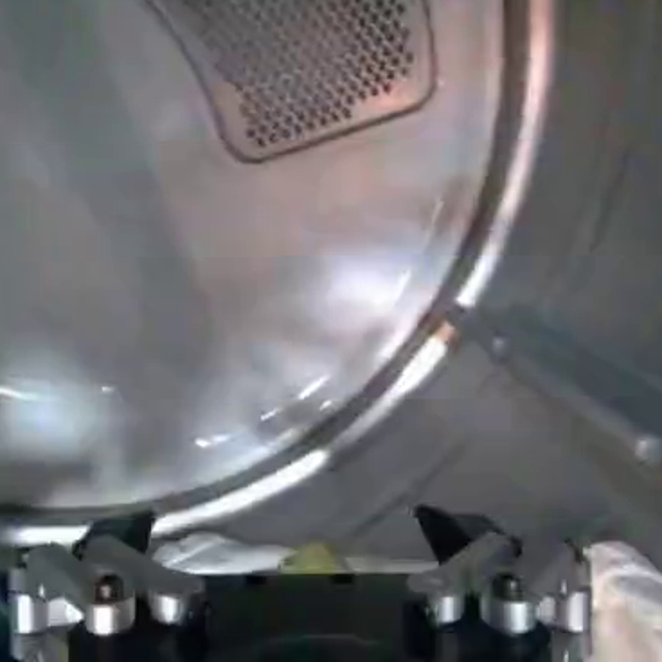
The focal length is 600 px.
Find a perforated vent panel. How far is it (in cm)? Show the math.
Position in the image: (306, 63)
Endpoints: (200, 80), (434, 80)
Apparent size = 434 - 200 = 234 px
Physical size ≈ 16.9 cm
Depth = focal length * physical size / apparent size = 600 * 16.9 / 234 = 43.3 cm
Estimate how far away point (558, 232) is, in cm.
41.9
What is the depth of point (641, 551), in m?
0.310
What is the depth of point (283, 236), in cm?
46.7
